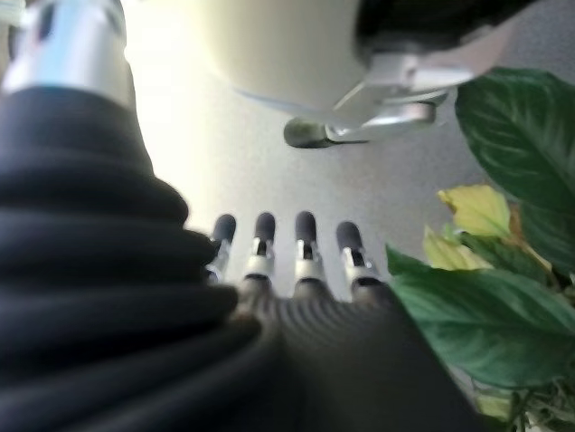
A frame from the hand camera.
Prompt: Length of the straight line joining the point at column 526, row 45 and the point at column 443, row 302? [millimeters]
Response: 656 millimeters.

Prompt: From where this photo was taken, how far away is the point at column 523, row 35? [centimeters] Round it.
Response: 60 centimeters.

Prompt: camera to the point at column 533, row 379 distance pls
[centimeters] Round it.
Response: 22 centimeters.

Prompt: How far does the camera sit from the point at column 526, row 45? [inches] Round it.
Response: 24 inches.

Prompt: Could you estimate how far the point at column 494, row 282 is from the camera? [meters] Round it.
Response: 0.27 meters.

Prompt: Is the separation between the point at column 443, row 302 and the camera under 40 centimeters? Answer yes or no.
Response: Yes.

